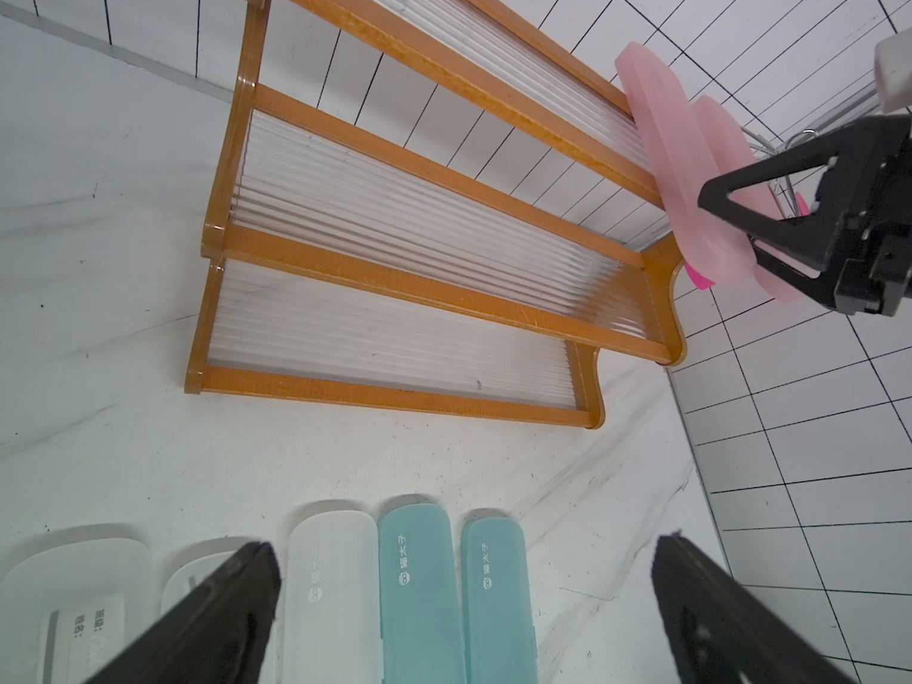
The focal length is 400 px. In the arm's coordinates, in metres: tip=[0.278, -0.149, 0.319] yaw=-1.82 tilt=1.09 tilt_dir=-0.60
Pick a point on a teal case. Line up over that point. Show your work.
Teal case: at (424, 658)
Going straight down, the gripper lands at: (240, 565)
Offset right in the image: about 0.165 m
Offset up in the image: about -0.068 m
Image right, in the arm's axes = (cos(yaw), sin(yaw)) = (cos(-1.82), sin(-1.82)) = (-0.247, -0.969)
Image up, in the arm's axes = (-sin(yaw), cos(yaw)) = (0.969, -0.247)
Move = offset right * image right + offset up * image up = 0.165 * (-0.247, -0.969) + (-0.068) * (0.969, -0.247) = (-0.107, -0.143) m
Goal = tip + move = (0.278, -0.149) + (-0.107, -0.143) = (0.171, -0.292) m
Distance to move = sqrt((-0.107)^2 + (-0.143)^2) = 0.179 m
Already lined up (within 0.02 m)? 0.179 >= 0.02, so no
